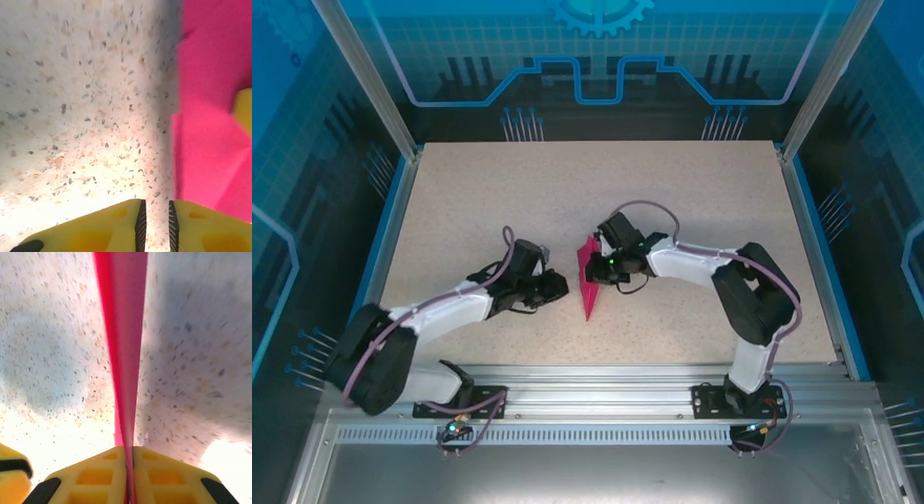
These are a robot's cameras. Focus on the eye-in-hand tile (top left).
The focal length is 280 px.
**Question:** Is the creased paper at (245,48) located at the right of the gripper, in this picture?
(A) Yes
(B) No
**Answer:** (A) Yes

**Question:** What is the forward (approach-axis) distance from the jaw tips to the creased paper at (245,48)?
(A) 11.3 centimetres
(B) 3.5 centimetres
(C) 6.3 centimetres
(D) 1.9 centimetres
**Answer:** (C) 6.3 centimetres

